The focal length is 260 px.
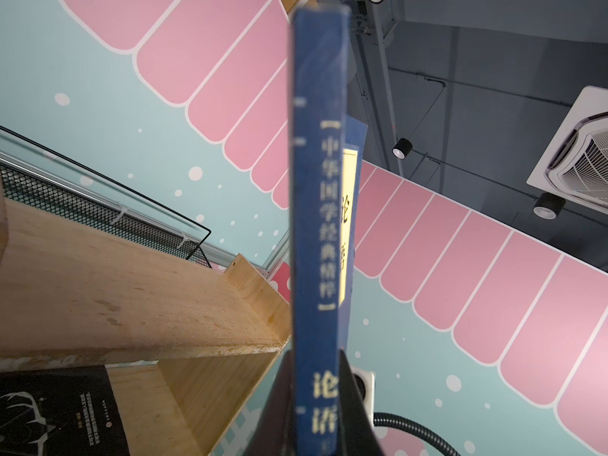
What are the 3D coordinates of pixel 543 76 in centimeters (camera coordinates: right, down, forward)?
(211.2, -124.2, 211.7)

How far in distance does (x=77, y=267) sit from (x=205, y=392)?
1.093ft

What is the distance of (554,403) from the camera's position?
0.503m

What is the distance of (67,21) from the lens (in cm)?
35.1

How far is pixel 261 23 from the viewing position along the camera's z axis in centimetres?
52.4

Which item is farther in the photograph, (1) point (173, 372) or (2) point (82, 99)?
(1) point (173, 372)

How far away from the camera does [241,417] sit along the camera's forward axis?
762mm

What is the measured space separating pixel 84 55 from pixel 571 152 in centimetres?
239.0

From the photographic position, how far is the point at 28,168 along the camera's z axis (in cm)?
36.8

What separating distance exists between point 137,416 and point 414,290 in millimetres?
630

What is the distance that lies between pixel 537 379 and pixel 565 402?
0.051m

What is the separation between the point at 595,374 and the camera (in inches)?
19.31

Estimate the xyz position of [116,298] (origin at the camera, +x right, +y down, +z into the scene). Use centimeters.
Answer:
(-18.3, 6.5, 26.0)

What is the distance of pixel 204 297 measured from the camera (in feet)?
1.294

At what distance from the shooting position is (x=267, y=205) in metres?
0.773

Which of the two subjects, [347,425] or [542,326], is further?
[542,326]

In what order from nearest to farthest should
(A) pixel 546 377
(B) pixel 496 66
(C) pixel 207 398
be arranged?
(C) pixel 207 398 < (A) pixel 546 377 < (B) pixel 496 66

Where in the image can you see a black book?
(35, 410)
